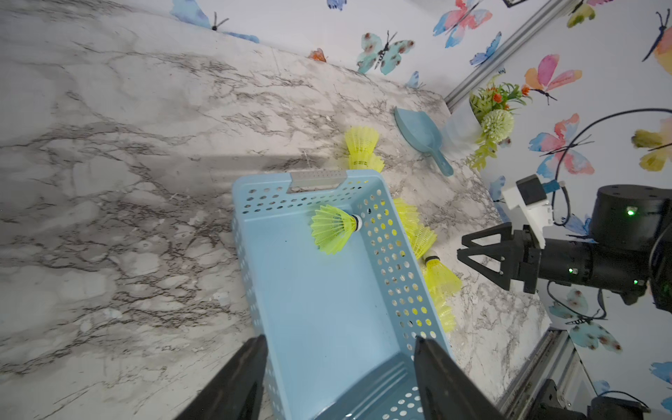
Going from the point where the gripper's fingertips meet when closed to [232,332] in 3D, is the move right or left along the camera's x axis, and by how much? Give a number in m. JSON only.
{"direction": "left", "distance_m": 0.114}

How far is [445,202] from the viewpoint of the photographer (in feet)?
1.838

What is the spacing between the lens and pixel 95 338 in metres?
0.201

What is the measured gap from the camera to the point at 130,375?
0.204 metres

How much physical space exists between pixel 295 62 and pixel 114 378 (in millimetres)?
496

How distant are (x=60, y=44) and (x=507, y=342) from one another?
824mm

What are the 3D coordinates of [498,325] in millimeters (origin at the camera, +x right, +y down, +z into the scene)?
(333, 219, 493)

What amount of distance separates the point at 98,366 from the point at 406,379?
1.106 feet

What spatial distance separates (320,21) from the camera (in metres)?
0.435

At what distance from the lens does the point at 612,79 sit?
53.6 cm

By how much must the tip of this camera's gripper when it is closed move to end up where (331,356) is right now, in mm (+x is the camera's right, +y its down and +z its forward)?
(-10, 116, 199)

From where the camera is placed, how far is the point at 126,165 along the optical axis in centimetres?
25.7

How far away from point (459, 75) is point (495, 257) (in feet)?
2.021

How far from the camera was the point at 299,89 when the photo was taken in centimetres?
44.0

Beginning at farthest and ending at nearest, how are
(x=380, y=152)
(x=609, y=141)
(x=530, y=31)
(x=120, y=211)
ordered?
(x=530, y=31), (x=609, y=141), (x=380, y=152), (x=120, y=211)

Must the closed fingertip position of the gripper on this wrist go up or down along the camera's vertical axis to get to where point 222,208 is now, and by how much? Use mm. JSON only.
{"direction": "up", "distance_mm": 57}

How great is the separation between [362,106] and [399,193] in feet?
0.665

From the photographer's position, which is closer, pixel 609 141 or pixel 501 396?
pixel 501 396

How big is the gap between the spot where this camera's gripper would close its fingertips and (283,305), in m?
0.209

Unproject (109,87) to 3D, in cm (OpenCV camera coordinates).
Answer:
(-26.9, -13.9, 27.6)

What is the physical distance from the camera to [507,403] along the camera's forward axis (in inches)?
16.84

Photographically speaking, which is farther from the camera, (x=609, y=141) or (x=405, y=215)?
(x=609, y=141)

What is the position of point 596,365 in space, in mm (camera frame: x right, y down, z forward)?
(670, 369, 611)

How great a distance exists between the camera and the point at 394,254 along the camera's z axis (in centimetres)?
33.8

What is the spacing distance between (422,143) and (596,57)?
448 mm

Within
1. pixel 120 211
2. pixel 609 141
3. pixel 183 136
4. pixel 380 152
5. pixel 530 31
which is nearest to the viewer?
pixel 120 211

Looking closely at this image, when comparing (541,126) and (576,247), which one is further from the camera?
(541,126)
